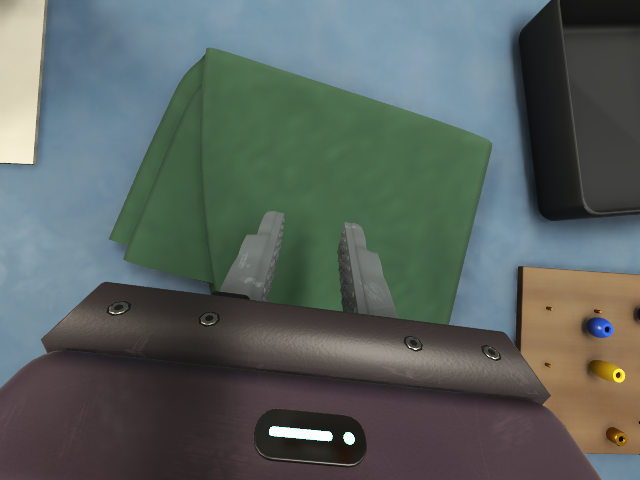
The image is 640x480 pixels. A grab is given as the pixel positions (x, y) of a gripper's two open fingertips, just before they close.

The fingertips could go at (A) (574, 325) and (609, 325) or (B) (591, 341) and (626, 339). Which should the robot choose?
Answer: A

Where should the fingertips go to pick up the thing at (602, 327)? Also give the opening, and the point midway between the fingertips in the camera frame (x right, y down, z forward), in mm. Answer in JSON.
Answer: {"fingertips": [[589, 346], [595, 305]], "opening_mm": 41, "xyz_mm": [272, 86, 286]}

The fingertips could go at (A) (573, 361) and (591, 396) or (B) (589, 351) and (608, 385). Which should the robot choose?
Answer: B

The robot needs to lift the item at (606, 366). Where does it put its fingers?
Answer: [[594, 387], [604, 349]]

